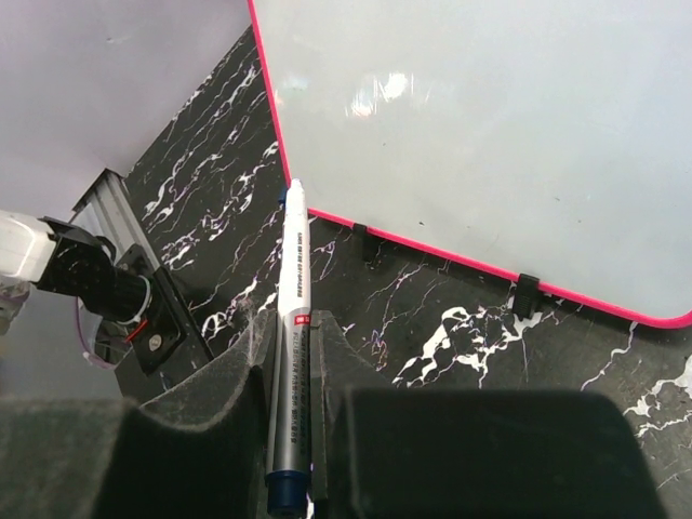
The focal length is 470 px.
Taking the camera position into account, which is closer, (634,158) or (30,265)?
(634,158)

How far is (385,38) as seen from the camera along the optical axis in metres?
0.31

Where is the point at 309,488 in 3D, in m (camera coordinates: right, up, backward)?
(-0.008, -0.049, -0.099)

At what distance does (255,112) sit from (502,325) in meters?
0.43

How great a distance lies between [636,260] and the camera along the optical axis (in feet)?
0.91

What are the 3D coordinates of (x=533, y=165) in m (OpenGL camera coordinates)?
(0.111, 0.055, -0.284)

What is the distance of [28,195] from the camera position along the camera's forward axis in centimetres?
72.3

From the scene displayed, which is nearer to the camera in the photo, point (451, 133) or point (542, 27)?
point (542, 27)

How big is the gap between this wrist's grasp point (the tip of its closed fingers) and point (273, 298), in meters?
0.34

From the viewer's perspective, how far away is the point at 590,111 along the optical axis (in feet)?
0.81

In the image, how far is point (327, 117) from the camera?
0.39 meters

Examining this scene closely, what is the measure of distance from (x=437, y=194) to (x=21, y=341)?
2.359ft

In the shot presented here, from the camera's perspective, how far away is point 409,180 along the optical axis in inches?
14.20

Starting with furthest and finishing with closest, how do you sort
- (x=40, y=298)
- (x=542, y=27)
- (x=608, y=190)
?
(x=40, y=298), (x=608, y=190), (x=542, y=27)

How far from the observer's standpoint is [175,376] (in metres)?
0.51

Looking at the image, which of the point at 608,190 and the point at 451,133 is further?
the point at 451,133

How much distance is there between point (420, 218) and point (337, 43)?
0.14 meters

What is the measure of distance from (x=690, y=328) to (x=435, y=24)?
24.4cm

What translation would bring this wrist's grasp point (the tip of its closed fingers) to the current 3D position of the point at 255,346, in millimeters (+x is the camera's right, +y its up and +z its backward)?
(-4, -1, 41)

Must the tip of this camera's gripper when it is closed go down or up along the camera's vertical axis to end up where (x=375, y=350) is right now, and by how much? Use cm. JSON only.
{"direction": "down", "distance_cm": 5.9}

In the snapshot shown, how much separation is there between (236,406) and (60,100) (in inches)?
30.30

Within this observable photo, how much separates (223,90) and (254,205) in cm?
24.0

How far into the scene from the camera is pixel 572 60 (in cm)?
23.8

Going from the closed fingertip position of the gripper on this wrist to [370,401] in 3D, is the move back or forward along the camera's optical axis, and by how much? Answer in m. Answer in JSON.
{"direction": "back", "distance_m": 0.114}

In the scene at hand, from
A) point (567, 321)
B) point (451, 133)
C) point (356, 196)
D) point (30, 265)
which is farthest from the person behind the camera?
point (30, 265)

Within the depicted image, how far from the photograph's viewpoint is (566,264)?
306 mm

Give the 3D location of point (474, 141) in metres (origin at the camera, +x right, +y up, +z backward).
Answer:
(0.081, 0.075, -0.302)
